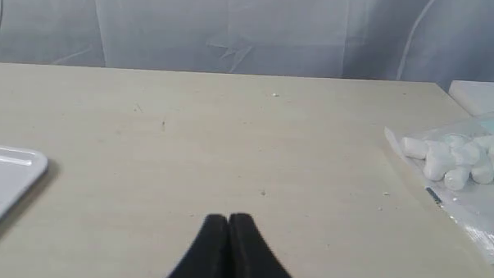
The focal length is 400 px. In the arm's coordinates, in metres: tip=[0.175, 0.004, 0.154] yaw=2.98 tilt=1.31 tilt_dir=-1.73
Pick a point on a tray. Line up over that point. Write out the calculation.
Tray: pixel (2, 170)
Where the gripper would land: below the picture
Error right in the picture: about -0.232 m
Error up in the picture: about 0.249 m
Picture right, in the arm's axes = (cos(yaw), sin(yaw)) = (cos(2.98), sin(2.98)) = (-0.987, 0.161)
Picture up, in the arm's axes = (-sin(yaw), cos(yaw)) = (-0.161, -0.987)
Move = error right * picture right + error up * picture up = -0.232 * (-0.987, 0.161) + 0.249 * (-0.161, -0.987) = (0.189, -0.283) m
Goal = tip + move = (0.175, 0.004) + (0.189, -0.283) = (0.364, -0.279) m
Distance to move = sqrt(0.189^2 + (-0.283)^2) = 0.340 m
Lined up before moving (within 0.02 m)? 0.340 >= 0.02, so no
